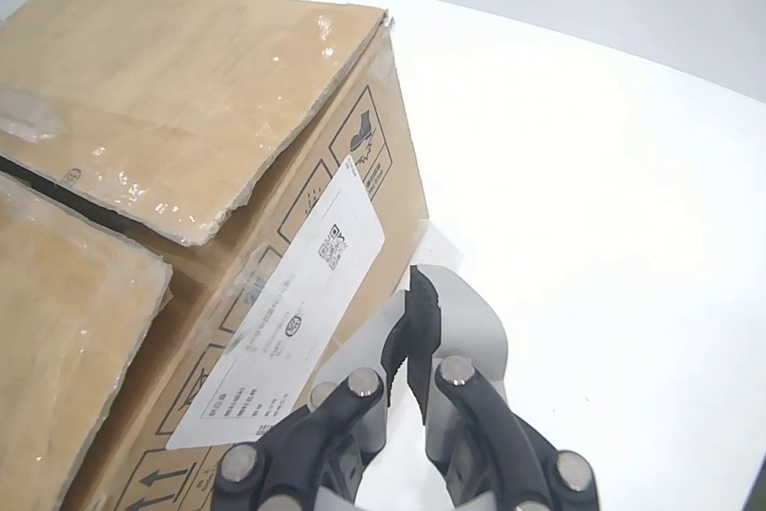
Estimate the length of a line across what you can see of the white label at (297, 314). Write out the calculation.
Real span ~ 12.9 cm
Edges: (214, 445), (370, 201)
Span in pixels = sqrt((370 - 214)**2 + (445 - 201)**2) = 290 px
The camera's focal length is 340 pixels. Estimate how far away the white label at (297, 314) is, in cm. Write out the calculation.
Distance = focal length * real span / span in pixels = 340 * 12.9 / 290 = 15.1 cm
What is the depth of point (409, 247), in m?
0.254
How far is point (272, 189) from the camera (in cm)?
11.6
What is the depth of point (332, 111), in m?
0.125
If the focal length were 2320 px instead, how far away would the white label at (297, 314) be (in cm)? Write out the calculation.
Distance = focal length * real span / span in pixels = 2320 * 12.9 / 290 = 103.2 cm
